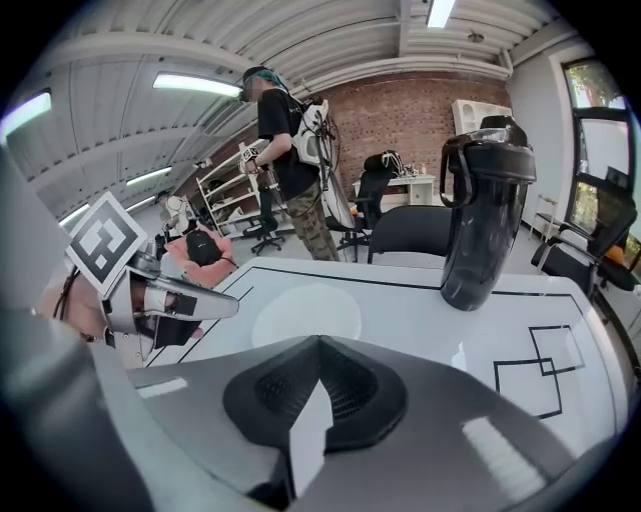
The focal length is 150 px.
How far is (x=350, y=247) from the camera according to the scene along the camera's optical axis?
197.6cm

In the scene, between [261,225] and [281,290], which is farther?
[261,225]

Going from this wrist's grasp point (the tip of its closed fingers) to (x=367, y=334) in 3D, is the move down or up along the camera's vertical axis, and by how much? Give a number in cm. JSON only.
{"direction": "down", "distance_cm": 3.7}

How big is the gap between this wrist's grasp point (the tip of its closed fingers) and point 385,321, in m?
0.115

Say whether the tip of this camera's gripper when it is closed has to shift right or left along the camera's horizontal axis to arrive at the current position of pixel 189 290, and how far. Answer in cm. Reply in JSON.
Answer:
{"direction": "left", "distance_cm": 12.4}

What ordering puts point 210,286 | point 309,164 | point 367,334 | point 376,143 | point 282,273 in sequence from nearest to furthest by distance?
point 367,334, point 282,273, point 309,164, point 210,286, point 376,143

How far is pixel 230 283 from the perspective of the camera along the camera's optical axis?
1.141 feet

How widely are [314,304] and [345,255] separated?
166.4 centimetres

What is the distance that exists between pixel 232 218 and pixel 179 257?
2188 mm

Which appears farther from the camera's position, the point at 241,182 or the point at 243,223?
the point at 243,223

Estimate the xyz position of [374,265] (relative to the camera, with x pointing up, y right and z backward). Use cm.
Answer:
(-1.1, 10.1, -27.7)

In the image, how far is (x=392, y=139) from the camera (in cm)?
195.4

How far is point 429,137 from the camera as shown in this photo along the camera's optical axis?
1705 mm

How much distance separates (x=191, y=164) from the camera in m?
3.309

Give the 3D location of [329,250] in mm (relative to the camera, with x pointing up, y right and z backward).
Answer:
(68, 61, -1091)

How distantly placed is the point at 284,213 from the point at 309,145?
2.847 meters

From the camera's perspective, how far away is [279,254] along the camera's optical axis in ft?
7.730

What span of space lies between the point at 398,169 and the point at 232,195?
3.684 metres

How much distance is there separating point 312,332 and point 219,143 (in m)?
4.697

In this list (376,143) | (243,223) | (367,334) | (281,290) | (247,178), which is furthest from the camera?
(243,223)

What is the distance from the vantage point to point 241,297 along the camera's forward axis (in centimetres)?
28.9

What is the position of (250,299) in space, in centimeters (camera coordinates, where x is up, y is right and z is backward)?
(-7.8, -13.7, -27.8)

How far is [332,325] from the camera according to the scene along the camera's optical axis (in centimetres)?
19.0

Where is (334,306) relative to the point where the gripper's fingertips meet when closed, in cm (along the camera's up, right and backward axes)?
(-1.5, 2.7, -10.8)

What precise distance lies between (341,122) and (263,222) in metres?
2.169

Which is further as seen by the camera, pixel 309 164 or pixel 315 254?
pixel 315 254

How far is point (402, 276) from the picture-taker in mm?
234
